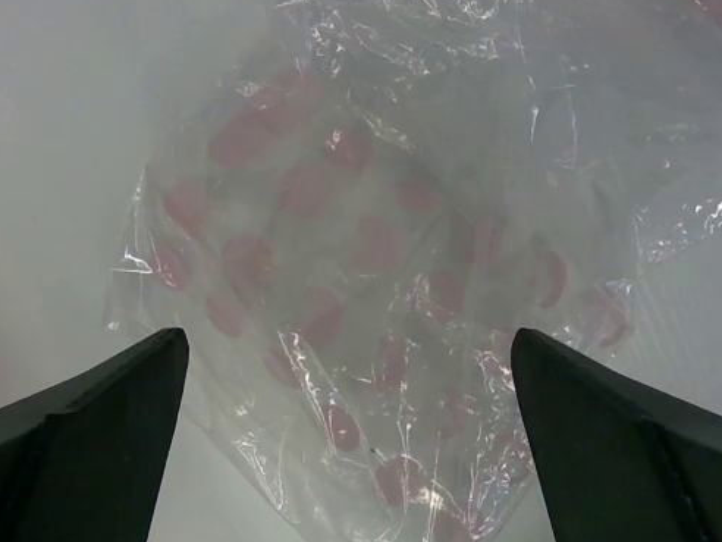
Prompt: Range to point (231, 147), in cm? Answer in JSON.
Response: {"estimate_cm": 30.3}

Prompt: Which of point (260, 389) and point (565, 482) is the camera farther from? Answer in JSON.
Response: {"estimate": "point (260, 389)"}

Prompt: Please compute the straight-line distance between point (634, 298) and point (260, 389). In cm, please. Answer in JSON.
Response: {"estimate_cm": 20.1}

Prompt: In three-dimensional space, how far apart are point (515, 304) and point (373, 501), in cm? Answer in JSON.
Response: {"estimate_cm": 13.2}

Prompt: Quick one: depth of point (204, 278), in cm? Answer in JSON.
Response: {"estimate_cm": 31.2}

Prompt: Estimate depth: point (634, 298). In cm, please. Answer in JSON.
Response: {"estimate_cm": 28.8}

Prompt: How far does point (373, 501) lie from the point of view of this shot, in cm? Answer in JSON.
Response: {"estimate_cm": 31.4}

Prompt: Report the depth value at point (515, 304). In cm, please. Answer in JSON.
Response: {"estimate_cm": 29.5}

